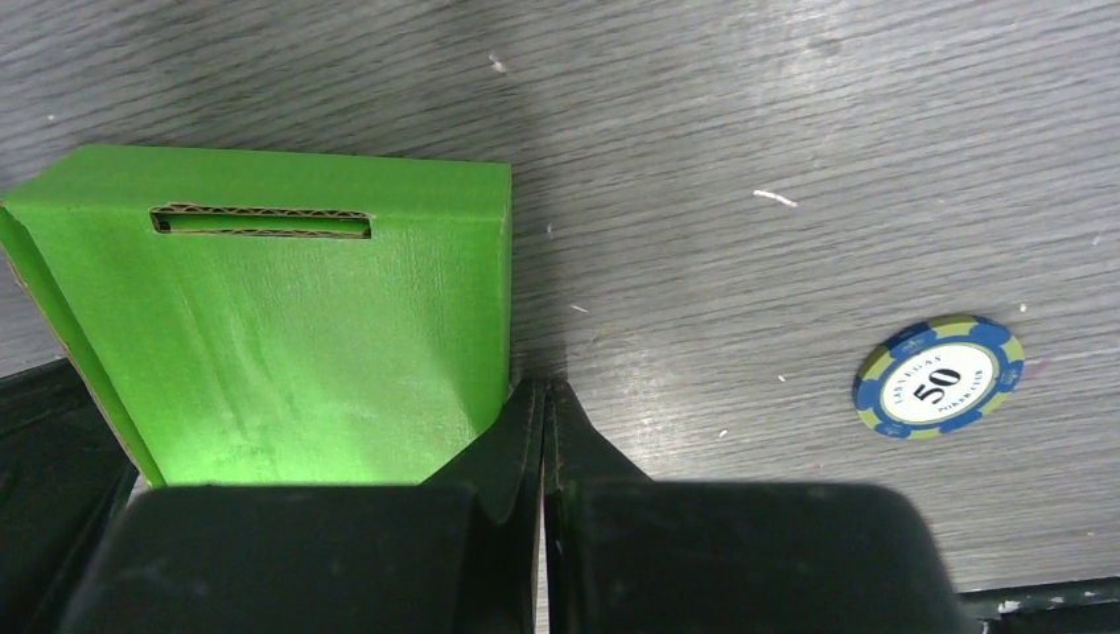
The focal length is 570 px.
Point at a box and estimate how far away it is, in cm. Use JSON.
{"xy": [270, 287], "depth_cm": 10.0}
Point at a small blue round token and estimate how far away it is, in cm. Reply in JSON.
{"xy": [939, 375], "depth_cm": 14.3}
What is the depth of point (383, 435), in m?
0.12
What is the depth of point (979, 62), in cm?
10.2
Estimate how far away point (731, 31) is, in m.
0.10
